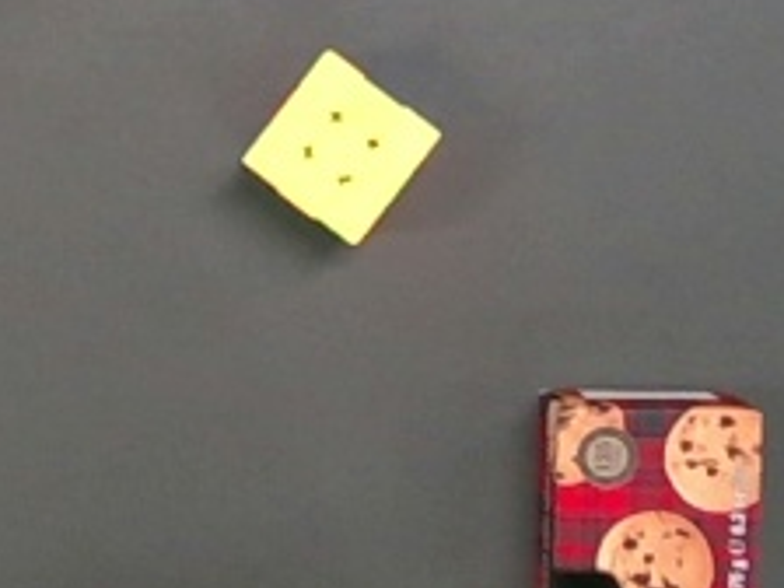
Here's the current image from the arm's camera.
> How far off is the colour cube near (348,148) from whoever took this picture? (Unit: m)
The depth is 0.536 m.
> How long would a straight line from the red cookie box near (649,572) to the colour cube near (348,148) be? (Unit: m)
Somewhere around 0.215 m.
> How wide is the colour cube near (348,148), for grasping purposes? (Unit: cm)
5.8 cm wide.
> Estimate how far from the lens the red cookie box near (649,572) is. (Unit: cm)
Close to 55.1 cm.
